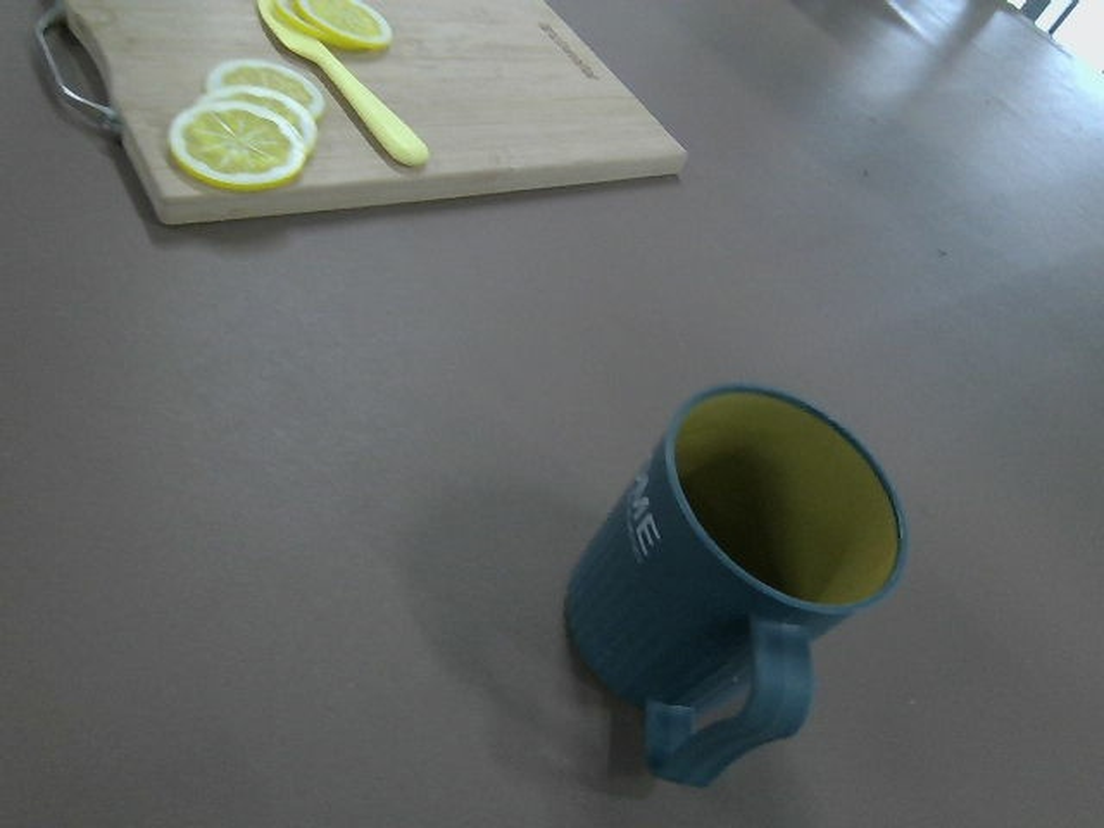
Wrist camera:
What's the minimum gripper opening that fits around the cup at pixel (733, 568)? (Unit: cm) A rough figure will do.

It measures about 8cm.

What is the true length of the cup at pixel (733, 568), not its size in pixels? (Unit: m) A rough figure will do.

My estimate is 0.12m.

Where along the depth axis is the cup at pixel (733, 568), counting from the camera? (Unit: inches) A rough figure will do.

Maybe 8in.

